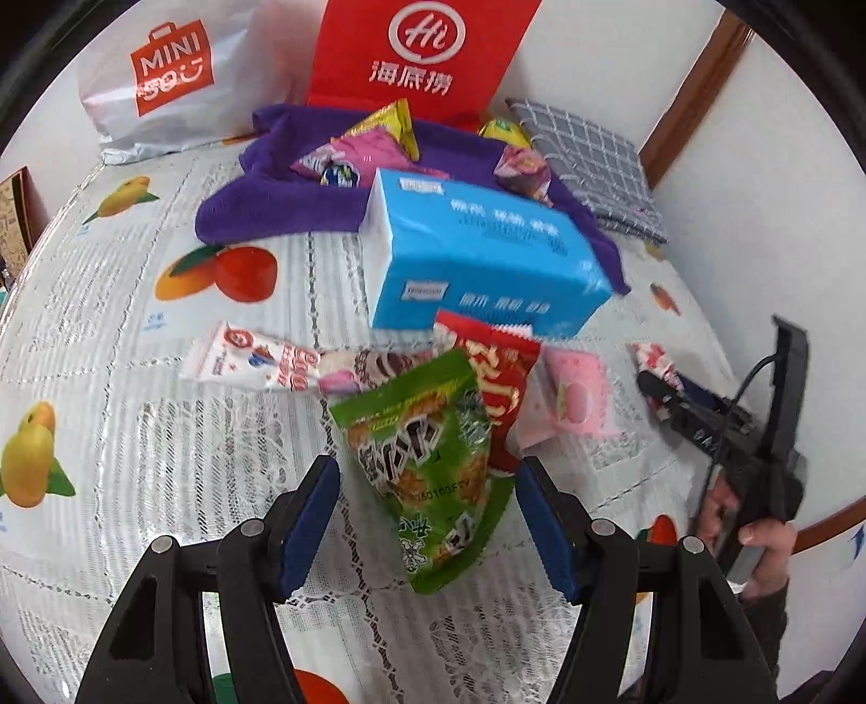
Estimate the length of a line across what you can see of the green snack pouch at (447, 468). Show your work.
Physical span ≈ 4.2 cm
Opposite edges: (382, 499), (490, 449)
Span in pixels = sqrt((490 - 382)^2 + (499 - 449)^2) = 119 px
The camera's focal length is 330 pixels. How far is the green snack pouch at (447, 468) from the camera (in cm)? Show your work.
Depth = focal length * physical span / span in pixels = 330 * 4.2 / 119 = 11.6 cm
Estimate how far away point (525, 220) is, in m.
0.190
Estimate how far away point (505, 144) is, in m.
0.354
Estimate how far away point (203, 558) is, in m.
0.060
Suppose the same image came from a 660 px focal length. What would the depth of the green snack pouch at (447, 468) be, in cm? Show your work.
Depth = focal length * physical span / span in pixels = 660 * 4.2 / 119 = 23.3 cm
